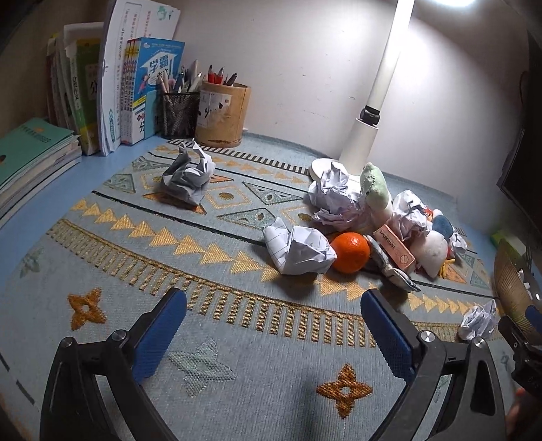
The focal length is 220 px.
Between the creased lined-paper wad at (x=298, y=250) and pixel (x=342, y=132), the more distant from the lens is pixel (x=342, y=132).
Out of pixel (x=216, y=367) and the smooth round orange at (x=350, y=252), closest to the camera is pixel (x=216, y=367).
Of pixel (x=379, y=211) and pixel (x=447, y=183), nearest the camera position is pixel (x=379, y=211).
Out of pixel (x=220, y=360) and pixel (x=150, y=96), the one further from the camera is pixel (x=150, y=96).
